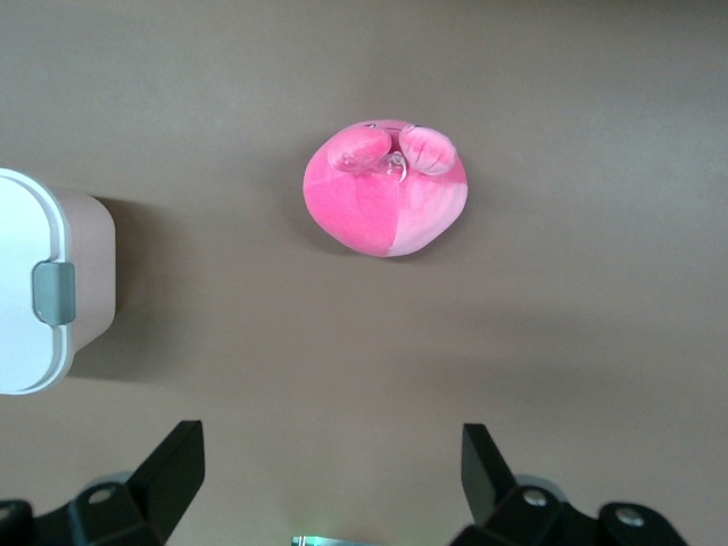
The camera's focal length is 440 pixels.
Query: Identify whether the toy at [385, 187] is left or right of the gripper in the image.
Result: right
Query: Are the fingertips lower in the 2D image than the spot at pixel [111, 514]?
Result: no
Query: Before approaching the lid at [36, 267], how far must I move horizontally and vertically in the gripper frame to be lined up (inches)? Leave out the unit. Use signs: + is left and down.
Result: (12.6, -1.4)
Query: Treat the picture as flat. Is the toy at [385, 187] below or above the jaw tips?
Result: above
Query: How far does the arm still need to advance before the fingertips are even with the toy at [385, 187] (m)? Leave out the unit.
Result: 0.280
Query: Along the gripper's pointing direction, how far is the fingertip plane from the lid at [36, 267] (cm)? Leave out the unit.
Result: 28.5
